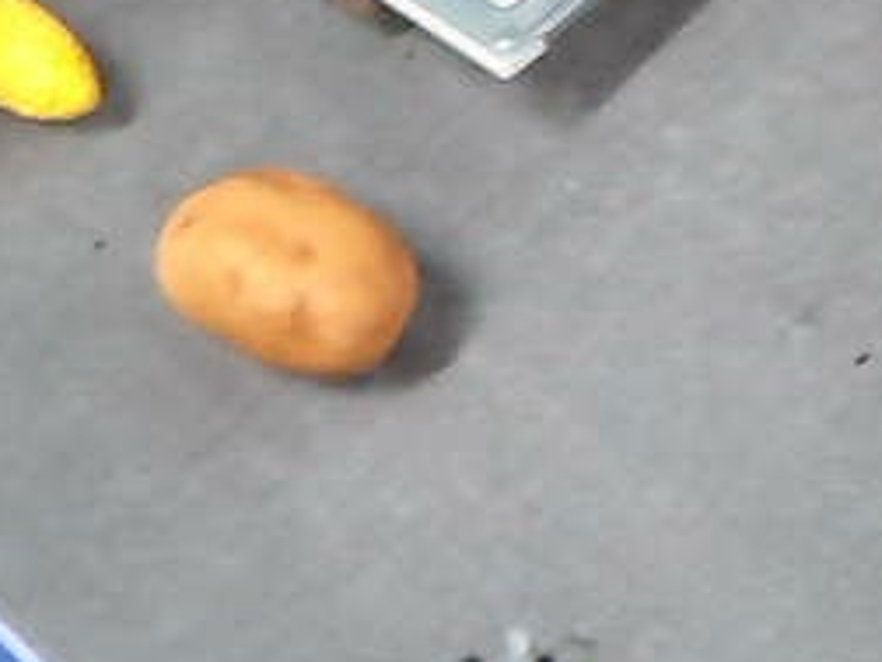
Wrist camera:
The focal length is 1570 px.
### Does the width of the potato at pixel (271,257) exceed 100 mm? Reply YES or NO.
NO

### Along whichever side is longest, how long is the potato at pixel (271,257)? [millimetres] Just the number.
87

